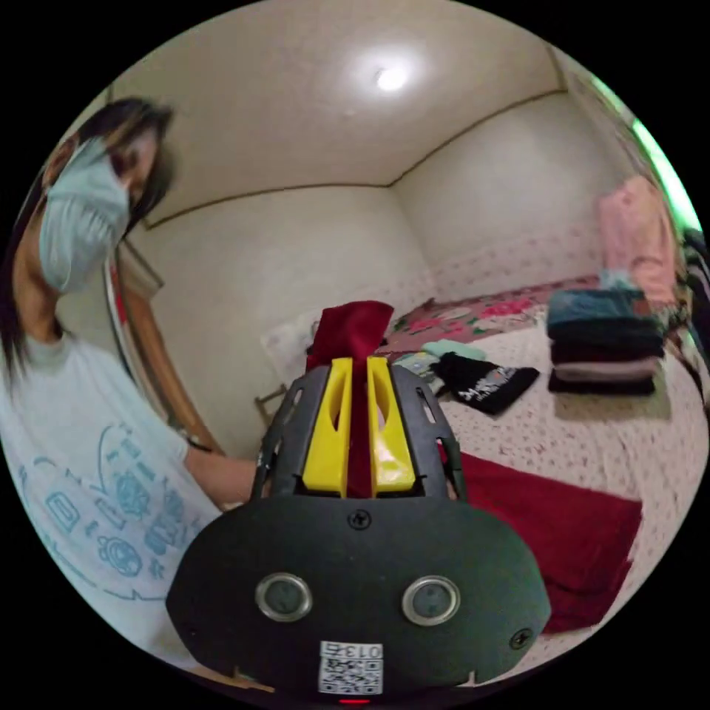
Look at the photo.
The range from the camera to pixel <187, 239> is 4.0 feet.
